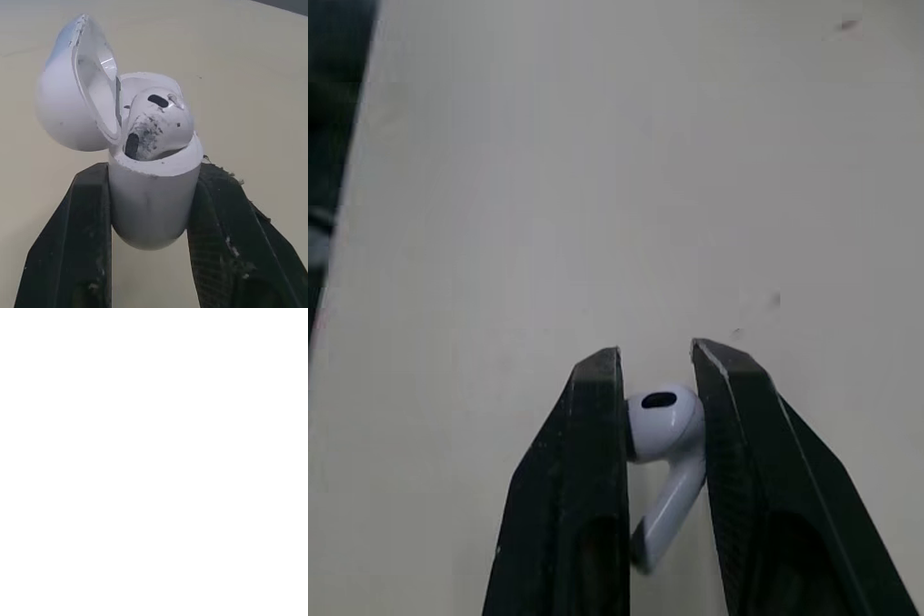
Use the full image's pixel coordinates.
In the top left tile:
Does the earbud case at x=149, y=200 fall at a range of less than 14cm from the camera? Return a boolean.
True
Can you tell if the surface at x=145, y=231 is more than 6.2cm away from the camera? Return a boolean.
True
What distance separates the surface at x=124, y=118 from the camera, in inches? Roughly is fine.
~3in.
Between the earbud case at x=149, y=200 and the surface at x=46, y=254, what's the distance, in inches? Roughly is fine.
~1in.
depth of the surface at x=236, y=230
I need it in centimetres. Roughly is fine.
~7cm.
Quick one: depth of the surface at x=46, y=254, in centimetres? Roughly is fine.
~6cm.
